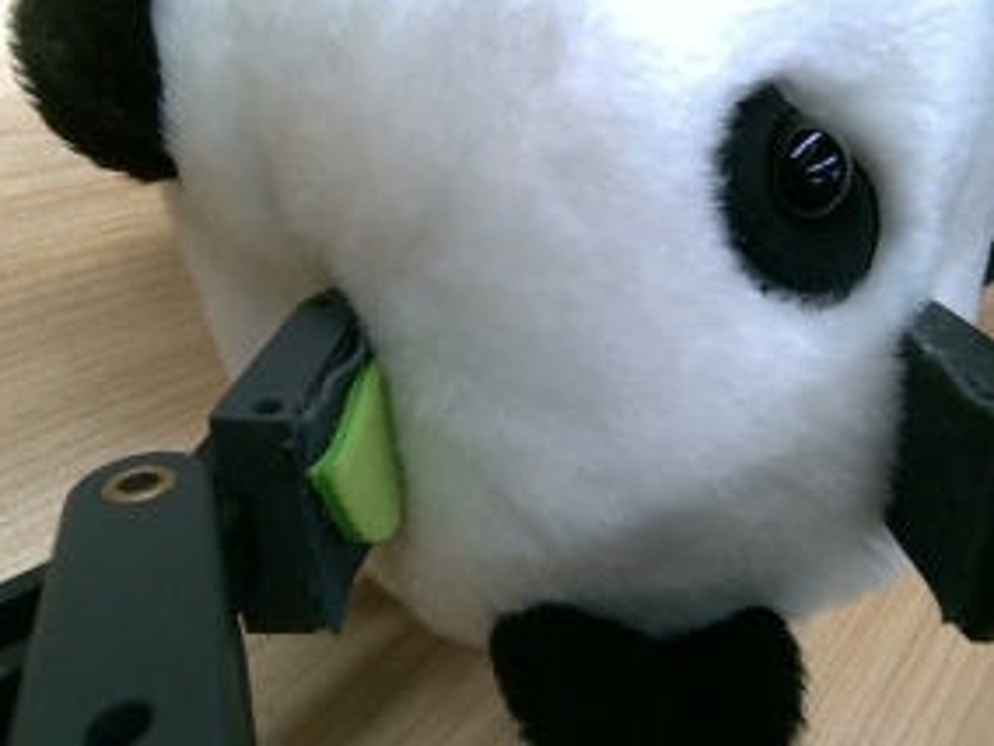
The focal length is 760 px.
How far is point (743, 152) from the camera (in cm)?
8.0
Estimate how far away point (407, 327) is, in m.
0.085
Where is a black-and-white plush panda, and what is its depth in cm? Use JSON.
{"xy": [624, 134], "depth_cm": 7.8}
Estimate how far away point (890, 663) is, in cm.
15.2
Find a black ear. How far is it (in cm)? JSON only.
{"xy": [85, 50], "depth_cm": 10.0}
